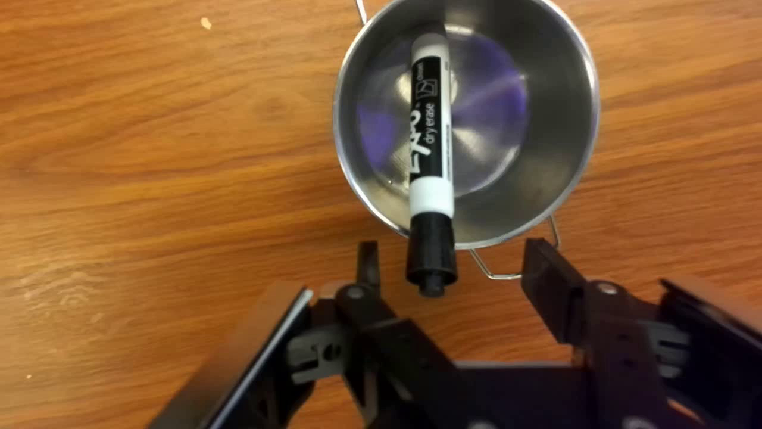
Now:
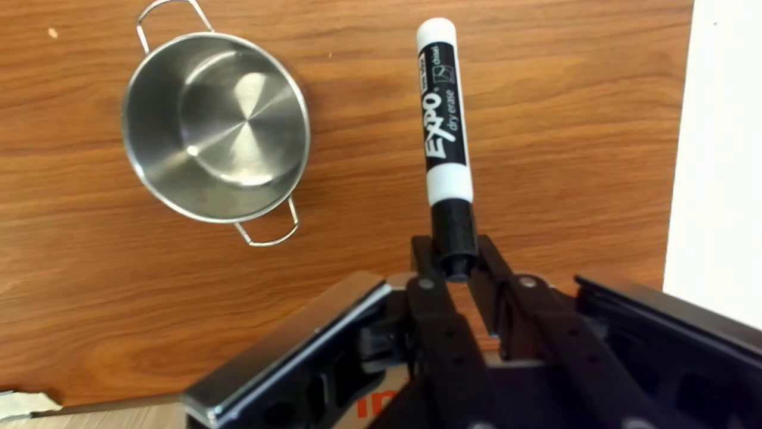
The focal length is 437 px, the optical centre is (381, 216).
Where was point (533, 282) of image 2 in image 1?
on the gripper
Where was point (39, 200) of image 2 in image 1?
[181, 233]
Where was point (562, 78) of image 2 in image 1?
out of view
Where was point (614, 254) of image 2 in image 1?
out of view
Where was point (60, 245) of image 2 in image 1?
[203, 288]
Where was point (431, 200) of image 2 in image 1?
moved
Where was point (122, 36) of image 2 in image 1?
[288, 20]
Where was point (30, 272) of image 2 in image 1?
[168, 322]
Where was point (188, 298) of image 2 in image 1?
hidden
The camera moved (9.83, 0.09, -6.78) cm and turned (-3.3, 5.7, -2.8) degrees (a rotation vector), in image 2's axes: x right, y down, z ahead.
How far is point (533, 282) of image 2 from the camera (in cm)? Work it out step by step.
In image 1: it moves with the camera, so can't triangulate
Depth ≈ 12.8 cm
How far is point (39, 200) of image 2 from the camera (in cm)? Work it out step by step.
In image 1: (181, 233)
Lens distortion: small
With the camera's turn undone = (181, 233) rotated by (3.3, -5.7, 2.8) degrees = (126, 197)
Parallax in x = 126 - 39 = 87 px
Pixels from centre = 126 - 381 = -255 px
Depth = (focal length * move right - pixels from centre * move ahead) / parallax = (437 * 9.83 - (-255) * (-6.78)) / 87 = (4295.71 - 1728.9) / 87 = 2566.81 / 87 = 29.5 cm
